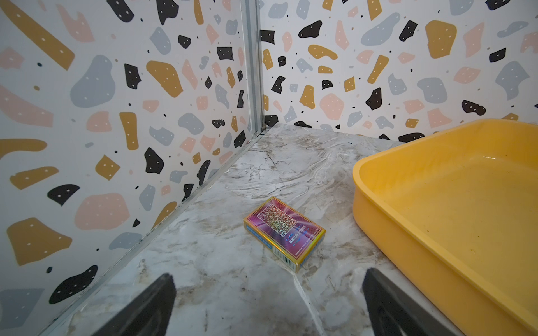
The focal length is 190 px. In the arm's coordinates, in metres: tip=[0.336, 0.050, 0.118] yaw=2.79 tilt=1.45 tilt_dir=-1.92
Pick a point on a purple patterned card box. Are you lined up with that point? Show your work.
Purple patterned card box: at (283, 233)
Spot straight below the gripper: below the picture
Gap right in the picture ≈ 0.018 m
Gap up in the picture ≈ 0.104 m
Picture right, in the arm's axes = (cos(yaw), sin(yaw)) = (cos(2.79), sin(2.79)) = (-0.939, 0.344)
Picture up, in the arm's axes = (-sin(yaw), cos(yaw)) = (-0.344, -0.939)
Move = gap right × picture right + gap up × picture up = 0.018 × (-0.939, 0.344) + 0.104 × (-0.344, -0.939) = (-0.053, -0.091) m
New position = tip + move = (0.336, 0.050) + (-0.053, -0.091) = (0.283, -0.041) m
Distance to move = √((-0.053)² + (-0.091)²) = 0.105 m
Lined up (within 0.02 m)? 0.105 ≥ 0.02, so no
